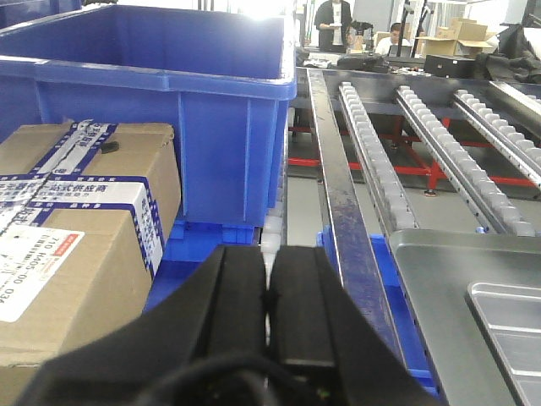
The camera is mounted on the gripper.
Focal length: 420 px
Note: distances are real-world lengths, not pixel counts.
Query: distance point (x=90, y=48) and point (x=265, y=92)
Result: 446 millimeters.
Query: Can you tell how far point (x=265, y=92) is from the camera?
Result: 360 millimeters.
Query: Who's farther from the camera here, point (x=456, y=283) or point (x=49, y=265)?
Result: Point (x=456, y=283).
